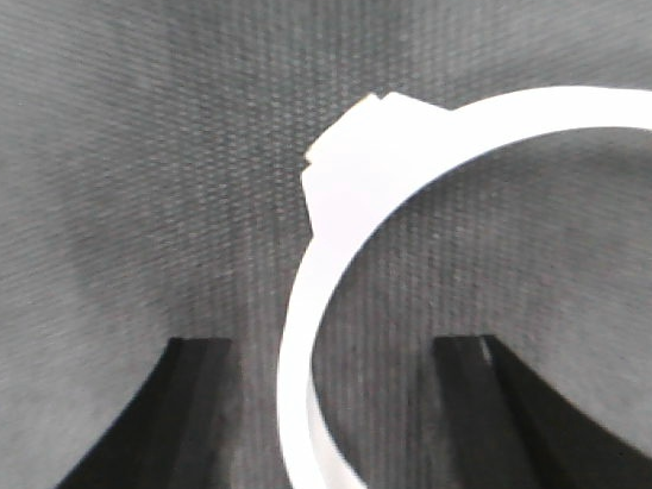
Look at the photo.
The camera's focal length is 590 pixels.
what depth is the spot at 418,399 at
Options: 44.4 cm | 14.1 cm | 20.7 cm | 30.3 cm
14.1 cm
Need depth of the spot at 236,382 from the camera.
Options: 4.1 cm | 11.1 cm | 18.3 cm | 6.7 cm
11.1 cm
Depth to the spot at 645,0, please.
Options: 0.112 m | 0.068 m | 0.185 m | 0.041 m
0.112 m
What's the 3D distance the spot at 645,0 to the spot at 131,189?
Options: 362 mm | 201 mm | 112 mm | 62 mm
112 mm
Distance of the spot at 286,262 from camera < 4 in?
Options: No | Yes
No
